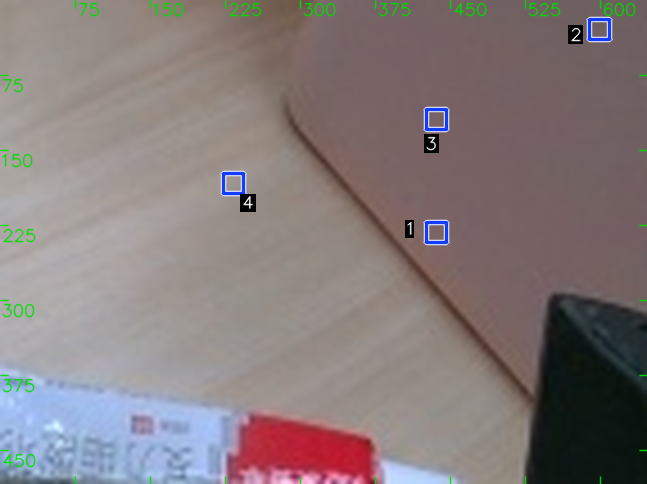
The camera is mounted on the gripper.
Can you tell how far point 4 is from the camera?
approx. 22.8 cm
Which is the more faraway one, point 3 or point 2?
point 3
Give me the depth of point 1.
approx. 22.5 cm
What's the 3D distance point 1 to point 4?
approx. 4.7 cm
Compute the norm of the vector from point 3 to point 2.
approx. 4.2 cm
